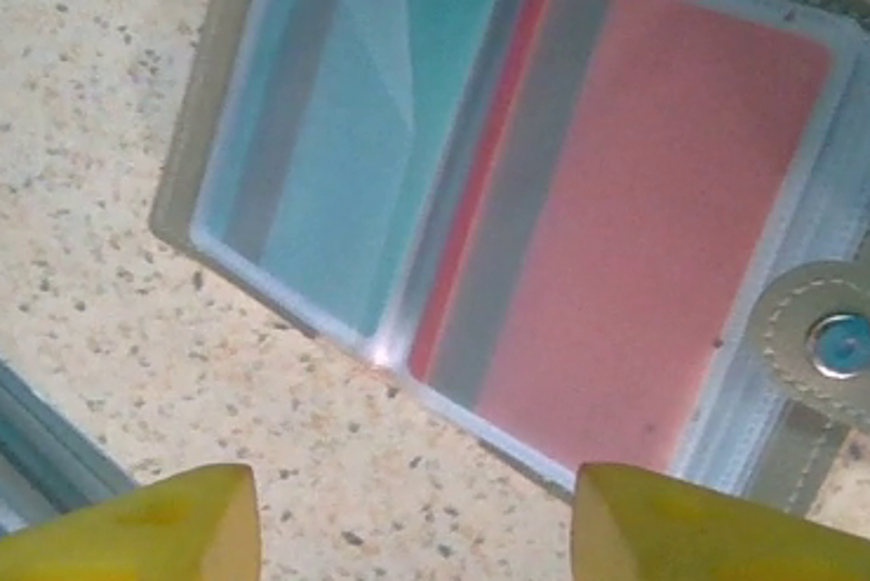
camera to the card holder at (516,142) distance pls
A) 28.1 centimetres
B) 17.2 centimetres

B)

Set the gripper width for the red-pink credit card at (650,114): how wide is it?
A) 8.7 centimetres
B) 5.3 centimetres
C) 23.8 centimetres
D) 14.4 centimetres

B)

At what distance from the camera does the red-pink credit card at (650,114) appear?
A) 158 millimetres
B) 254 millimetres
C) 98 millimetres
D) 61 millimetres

A)

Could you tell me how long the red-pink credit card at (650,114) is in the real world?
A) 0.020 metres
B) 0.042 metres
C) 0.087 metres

C)

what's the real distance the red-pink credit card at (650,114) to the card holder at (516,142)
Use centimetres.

2.6 centimetres

